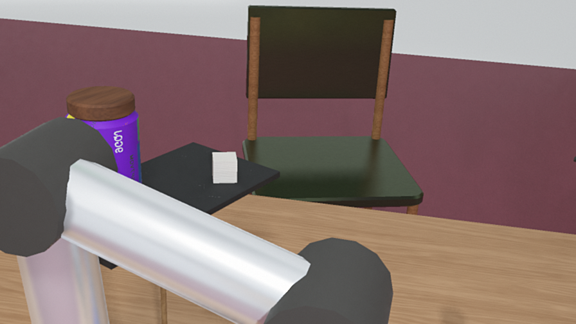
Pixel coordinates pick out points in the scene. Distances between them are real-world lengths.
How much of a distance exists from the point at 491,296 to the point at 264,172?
48.7cm

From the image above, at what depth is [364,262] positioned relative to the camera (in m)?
0.375

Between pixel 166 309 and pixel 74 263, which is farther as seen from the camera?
pixel 166 309

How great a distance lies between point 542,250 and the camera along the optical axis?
1115 millimetres

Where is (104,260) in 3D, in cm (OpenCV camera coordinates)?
(-14.8, 8.0, 51.9)

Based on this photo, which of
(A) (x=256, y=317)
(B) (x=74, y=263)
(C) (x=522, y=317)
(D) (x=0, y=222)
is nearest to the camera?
(A) (x=256, y=317)

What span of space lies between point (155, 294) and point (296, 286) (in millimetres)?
639

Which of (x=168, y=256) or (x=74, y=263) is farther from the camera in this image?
(x=74, y=263)

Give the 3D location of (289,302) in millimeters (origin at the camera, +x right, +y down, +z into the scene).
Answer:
(1, 74, 339)

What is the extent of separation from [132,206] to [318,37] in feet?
4.918

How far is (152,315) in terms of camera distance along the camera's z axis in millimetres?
899

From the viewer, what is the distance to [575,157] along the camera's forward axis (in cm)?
115.0

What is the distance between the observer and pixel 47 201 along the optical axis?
374 millimetres

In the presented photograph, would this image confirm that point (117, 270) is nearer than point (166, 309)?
No

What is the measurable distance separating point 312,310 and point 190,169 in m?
0.379

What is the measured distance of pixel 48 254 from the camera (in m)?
0.407

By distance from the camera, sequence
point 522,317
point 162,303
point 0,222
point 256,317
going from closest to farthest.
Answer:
point 256,317 → point 0,222 → point 162,303 → point 522,317

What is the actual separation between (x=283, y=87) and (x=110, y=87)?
4.235 ft

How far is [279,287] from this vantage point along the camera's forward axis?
13.98 inches

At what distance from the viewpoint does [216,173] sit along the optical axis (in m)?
0.651

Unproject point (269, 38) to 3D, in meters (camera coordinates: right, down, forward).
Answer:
(-0.051, -0.345, 1.801)

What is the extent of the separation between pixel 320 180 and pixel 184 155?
98.0 centimetres

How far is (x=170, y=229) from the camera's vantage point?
0.372m
